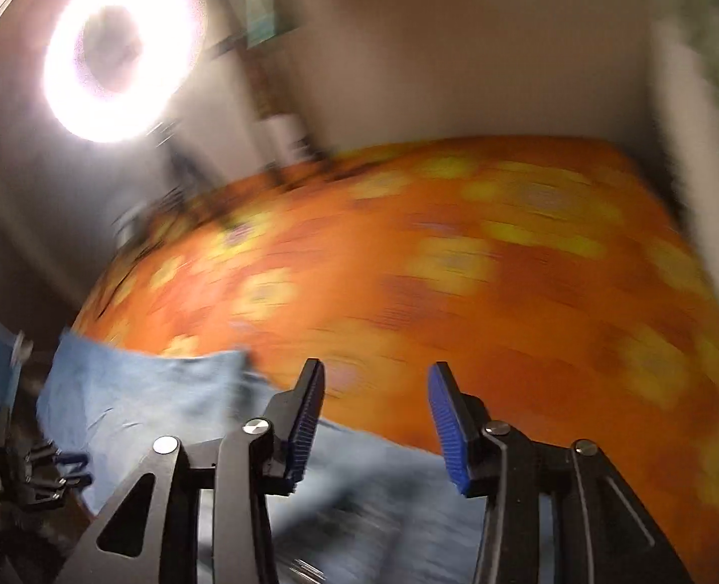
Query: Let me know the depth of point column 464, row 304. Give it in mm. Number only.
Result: 244
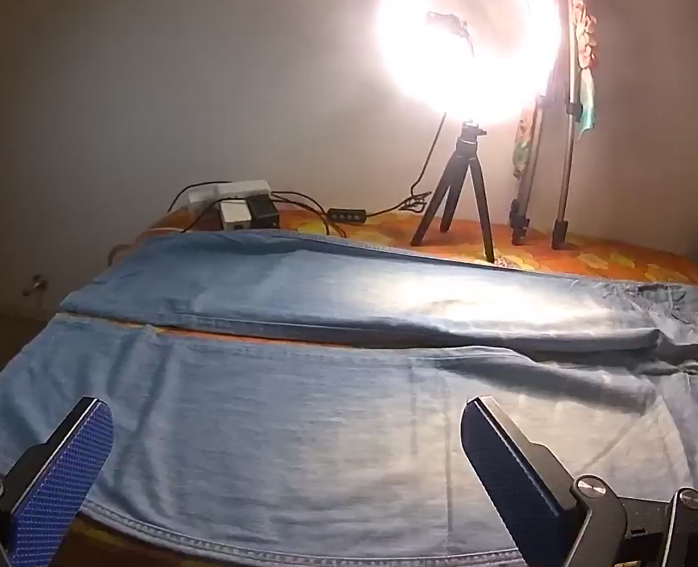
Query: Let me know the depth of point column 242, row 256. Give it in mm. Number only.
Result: 570
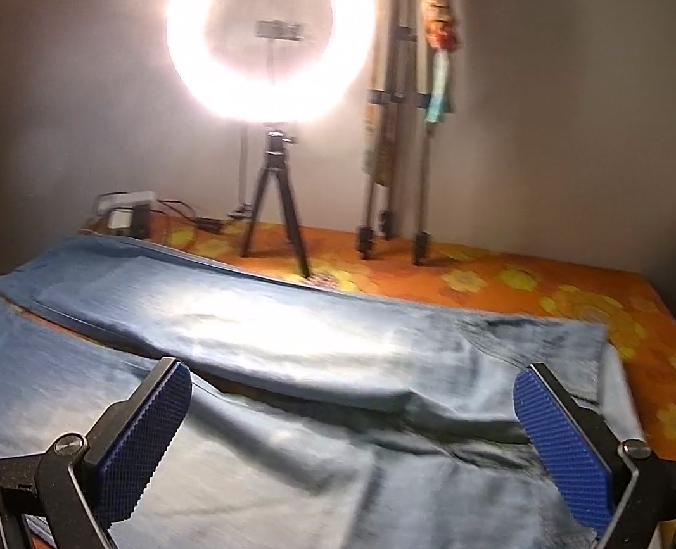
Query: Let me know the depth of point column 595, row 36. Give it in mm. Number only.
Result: 414
